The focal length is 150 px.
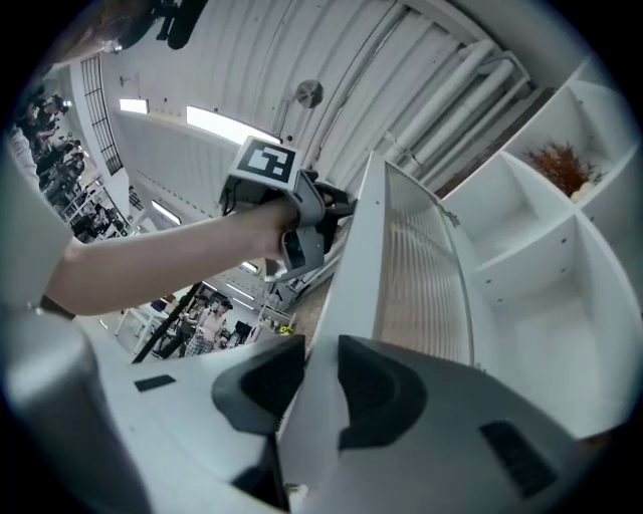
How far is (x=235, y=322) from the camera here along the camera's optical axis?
5.370 meters

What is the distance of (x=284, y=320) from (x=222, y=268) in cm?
284.7

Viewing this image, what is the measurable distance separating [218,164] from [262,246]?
262.2 cm

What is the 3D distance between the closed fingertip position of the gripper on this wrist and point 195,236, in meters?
0.132

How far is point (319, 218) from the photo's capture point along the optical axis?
0.162 meters

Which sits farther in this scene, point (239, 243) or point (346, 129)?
point (346, 129)

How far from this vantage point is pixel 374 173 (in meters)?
0.274

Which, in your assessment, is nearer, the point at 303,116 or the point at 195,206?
the point at 303,116

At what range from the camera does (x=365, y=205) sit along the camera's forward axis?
0.647 ft

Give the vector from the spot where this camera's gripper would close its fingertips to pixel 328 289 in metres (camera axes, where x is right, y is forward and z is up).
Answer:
(0.112, 1.995, -0.391)

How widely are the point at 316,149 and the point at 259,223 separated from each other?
5.207 feet

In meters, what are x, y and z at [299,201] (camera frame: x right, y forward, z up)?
(-0.020, 0.141, 0.055)

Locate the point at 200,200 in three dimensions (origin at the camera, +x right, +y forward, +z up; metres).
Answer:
(-2.530, 2.600, 1.221)

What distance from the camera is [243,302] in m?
5.816

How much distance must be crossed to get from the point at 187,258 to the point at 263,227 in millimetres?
81

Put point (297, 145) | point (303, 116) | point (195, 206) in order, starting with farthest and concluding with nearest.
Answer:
1. point (195, 206)
2. point (297, 145)
3. point (303, 116)

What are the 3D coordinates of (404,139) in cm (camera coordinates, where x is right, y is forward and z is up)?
(53.0, 74.3, 75.5)

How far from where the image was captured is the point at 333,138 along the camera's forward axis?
1.215 m

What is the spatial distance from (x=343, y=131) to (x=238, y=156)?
148.8 cm

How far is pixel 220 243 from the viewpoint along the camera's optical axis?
12.8 centimetres

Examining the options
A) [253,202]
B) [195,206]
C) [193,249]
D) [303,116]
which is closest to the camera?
[193,249]

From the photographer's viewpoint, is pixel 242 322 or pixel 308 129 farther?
pixel 242 322

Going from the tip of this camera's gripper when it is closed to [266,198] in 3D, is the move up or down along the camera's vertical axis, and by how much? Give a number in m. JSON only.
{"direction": "up", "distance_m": 0.128}

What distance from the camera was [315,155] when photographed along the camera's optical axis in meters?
1.394

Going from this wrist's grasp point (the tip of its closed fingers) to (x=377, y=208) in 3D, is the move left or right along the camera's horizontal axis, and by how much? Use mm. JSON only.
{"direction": "right", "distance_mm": 90}

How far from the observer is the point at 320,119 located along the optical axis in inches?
43.25

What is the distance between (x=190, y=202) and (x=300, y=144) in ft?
10.396
